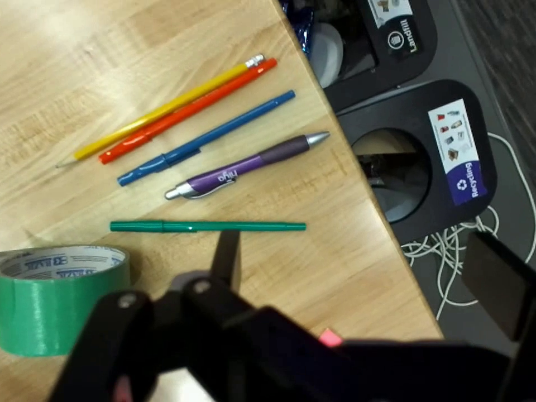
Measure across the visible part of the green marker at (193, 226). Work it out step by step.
Actual size: about 15.3 cm
Endpoints: (109, 226), (306, 226)
Apparent size = 306 - 109 = 197 px
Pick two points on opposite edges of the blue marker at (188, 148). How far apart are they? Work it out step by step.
Actual size: about 15.0 cm
Endpoints: (119, 183), (295, 96)
Apparent size = sqrt((295 - 119)^2 + (183 - 96)^2) = 196 px
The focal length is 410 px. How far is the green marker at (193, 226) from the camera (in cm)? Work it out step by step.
Depth = focal length * actual size / apparent size = 410 * 15.3 / 197 = 31.8 cm
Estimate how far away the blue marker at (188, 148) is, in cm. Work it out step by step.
Depth = focal length * actual size / apparent size = 410 * 15.0 / 196 = 31.4 cm
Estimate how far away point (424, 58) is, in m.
0.896
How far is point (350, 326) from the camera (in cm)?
36.2
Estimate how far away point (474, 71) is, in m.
1.330
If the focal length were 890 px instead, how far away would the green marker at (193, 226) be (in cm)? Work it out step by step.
Depth = focal length * actual size / apparent size = 890 * 15.3 / 197 = 69.1 cm
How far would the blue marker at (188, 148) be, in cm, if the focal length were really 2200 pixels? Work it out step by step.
Depth = focal length * actual size / apparent size = 2200 * 15.0 / 196 = 168.4 cm
